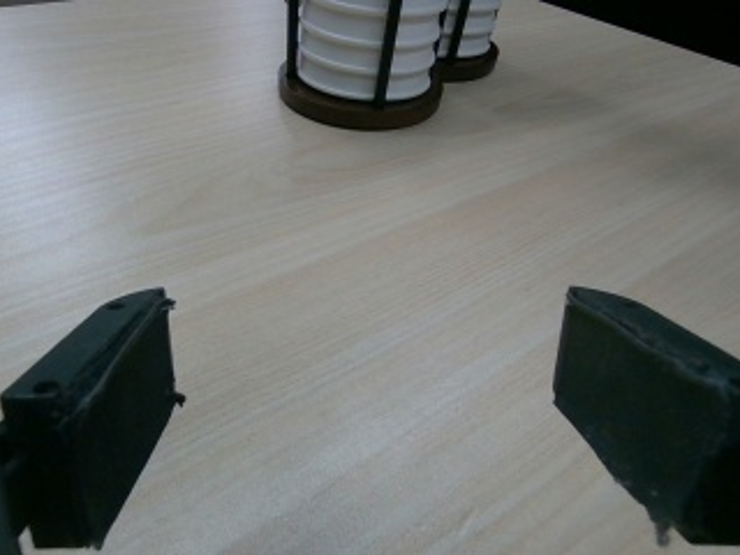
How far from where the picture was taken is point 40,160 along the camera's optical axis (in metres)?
0.24

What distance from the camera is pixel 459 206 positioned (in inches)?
9.90

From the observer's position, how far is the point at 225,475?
0.14 metres

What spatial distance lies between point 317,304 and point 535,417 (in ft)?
0.28

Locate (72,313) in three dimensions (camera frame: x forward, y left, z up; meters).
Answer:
(0.170, 0.106, -0.013)

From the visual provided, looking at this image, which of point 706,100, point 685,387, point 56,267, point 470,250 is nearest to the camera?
point 685,387

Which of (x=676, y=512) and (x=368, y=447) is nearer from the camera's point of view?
(x=676, y=512)

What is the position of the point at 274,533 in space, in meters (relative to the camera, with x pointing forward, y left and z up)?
(0.128, 0.025, -0.066)

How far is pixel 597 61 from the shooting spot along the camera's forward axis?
1.433ft

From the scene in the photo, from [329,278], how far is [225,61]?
23.9 centimetres

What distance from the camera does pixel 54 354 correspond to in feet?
0.22

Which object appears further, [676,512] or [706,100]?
[706,100]

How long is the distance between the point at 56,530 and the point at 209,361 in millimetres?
103

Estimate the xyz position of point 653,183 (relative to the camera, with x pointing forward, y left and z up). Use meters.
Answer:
(0.291, -0.156, 0.052)

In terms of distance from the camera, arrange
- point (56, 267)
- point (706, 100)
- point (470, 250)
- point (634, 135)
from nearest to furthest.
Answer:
point (56, 267) < point (470, 250) < point (634, 135) < point (706, 100)

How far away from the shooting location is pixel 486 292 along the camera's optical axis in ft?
0.68

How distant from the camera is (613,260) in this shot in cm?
23.5

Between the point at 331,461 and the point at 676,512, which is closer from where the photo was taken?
the point at 676,512

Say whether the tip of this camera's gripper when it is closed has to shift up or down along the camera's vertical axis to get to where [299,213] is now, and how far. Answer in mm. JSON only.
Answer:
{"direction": "up", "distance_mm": 37}

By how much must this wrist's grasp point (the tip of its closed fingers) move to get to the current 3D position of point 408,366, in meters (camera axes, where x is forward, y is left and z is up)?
(0.060, -0.013, -0.023)

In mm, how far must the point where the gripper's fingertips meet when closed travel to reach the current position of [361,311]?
77

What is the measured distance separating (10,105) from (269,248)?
0.20m

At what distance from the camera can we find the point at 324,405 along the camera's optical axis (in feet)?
0.52

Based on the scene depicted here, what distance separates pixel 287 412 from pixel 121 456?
85 millimetres

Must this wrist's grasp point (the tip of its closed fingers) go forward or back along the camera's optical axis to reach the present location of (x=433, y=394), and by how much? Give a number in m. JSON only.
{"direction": "forward", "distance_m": 0.053}

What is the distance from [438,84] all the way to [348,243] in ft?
0.54

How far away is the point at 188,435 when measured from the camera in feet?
0.47
